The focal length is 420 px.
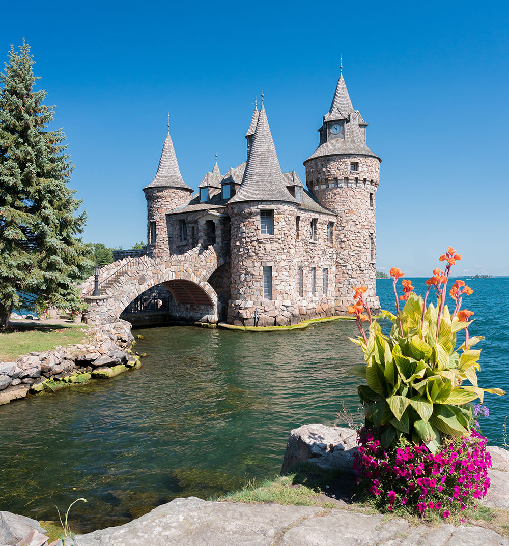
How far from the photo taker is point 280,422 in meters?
10.7

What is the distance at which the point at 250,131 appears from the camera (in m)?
36.8

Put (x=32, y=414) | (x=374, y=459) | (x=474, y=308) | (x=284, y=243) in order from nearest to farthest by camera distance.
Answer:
(x=374, y=459), (x=32, y=414), (x=284, y=243), (x=474, y=308)

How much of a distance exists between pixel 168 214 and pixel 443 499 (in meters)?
31.1

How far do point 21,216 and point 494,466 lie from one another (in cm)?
1724

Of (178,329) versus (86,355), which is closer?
(86,355)

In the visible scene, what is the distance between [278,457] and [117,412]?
5.27 metres

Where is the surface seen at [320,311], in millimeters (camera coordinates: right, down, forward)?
(4984, 2906, 31781)

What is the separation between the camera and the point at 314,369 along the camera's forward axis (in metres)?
16.5

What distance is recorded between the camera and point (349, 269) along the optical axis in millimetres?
33562

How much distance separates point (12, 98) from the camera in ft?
53.9

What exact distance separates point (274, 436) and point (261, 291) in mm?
16934

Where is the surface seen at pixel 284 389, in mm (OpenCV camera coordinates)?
(990, 3817, 13734)

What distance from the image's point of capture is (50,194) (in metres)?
17.3

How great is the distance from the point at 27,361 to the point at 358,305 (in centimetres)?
1211

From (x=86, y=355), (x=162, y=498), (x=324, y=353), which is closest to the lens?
(x=162, y=498)

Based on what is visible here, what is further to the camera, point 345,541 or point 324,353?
point 324,353

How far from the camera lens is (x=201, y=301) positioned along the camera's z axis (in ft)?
96.3

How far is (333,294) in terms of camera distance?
3372 centimetres

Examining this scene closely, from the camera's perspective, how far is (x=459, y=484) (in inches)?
170

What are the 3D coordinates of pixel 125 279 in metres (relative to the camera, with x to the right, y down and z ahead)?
(-6.86, 0.37, 22.42)

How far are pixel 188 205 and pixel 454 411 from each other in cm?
3090
